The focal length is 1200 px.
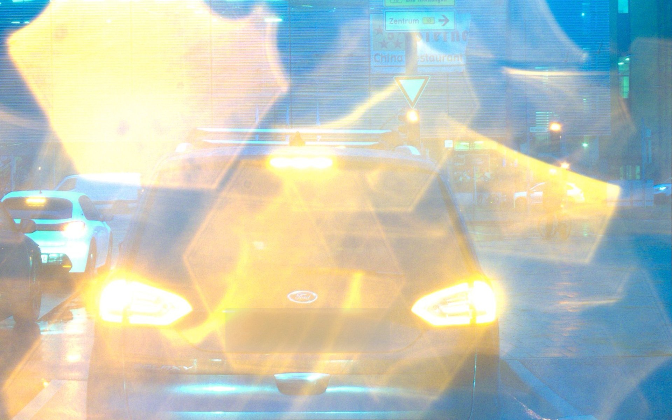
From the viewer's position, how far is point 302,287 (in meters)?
4.71

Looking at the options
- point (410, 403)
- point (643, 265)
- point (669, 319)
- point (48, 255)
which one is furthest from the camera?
point (643, 265)

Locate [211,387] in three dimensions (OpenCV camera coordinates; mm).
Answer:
(-479, 705, 4691)

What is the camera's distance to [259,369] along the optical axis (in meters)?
4.69

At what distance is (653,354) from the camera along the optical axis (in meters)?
10.4

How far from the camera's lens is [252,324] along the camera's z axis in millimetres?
4699

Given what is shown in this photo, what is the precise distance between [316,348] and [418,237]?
589 millimetres

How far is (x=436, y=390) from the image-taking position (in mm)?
4708

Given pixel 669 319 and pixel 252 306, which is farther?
pixel 669 319

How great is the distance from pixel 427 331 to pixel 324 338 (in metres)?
0.41

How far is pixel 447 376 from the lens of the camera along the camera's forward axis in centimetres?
467

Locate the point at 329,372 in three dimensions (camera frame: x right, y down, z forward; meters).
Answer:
(-0.02, 0.65, 4.69)

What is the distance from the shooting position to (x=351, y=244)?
4.69m

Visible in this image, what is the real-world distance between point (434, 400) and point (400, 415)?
15cm

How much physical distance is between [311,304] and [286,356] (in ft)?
0.73

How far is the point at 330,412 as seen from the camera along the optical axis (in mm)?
4651

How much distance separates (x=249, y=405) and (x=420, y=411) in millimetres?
665

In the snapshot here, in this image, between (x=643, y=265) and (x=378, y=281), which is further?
(x=643, y=265)

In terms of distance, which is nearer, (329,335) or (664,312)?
(329,335)

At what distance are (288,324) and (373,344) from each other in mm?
342

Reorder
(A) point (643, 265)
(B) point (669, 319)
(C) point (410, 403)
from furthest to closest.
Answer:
1. (A) point (643, 265)
2. (B) point (669, 319)
3. (C) point (410, 403)

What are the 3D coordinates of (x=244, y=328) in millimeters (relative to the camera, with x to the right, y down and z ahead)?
(-351, 480, 4706)

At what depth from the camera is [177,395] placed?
4.63 meters
